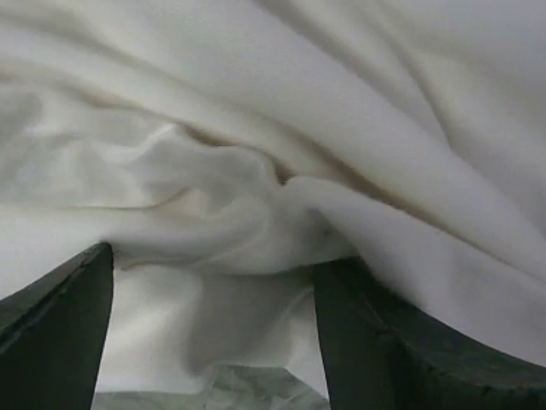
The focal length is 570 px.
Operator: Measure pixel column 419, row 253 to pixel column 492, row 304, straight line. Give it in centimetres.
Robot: Approximately 2 cm
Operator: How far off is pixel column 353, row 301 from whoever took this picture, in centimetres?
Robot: Approximately 11 cm
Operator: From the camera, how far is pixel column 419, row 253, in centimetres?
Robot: Approximately 13 cm
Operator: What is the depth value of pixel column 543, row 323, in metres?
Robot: Approximately 0.13 m
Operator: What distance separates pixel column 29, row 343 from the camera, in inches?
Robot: Approximately 3 in
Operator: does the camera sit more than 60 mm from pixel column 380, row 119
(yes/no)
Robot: Yes
